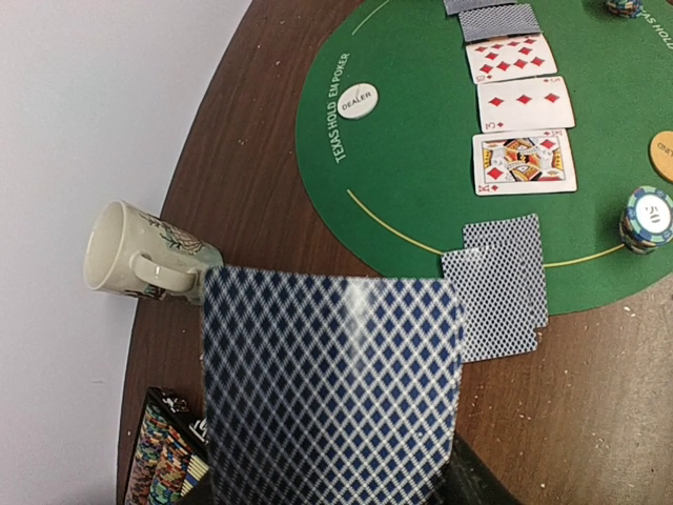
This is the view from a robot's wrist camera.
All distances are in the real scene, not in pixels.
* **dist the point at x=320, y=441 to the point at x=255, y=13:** 28 in
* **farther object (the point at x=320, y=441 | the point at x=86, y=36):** The point at x=86, y=36
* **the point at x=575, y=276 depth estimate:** 9 in
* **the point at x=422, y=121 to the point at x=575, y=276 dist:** 8 in
